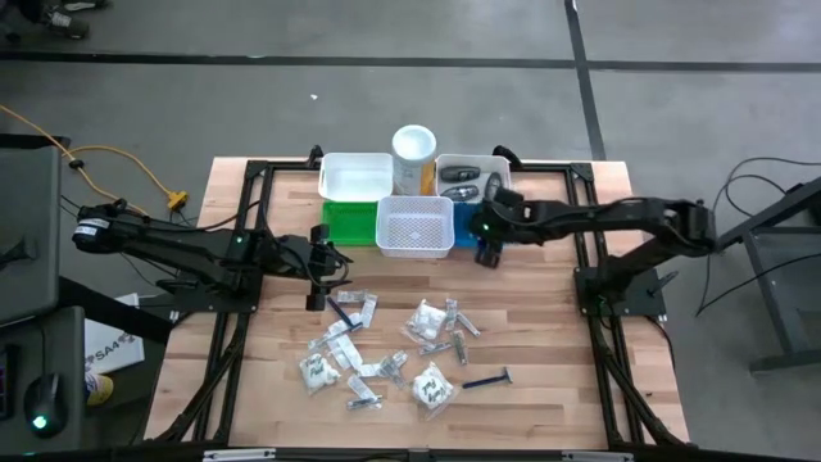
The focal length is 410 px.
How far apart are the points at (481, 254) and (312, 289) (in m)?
0.380
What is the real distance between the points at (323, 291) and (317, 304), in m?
0.033
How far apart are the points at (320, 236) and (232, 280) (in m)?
0.240
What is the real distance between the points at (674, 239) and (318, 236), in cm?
65.6
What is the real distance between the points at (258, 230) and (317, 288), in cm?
16.9
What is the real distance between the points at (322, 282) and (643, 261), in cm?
64.4
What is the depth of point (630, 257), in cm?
85.0
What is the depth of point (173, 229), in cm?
72.3
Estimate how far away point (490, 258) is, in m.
0.932
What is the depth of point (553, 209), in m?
0.771
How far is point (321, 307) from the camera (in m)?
0.825
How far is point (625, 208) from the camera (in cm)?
70.6
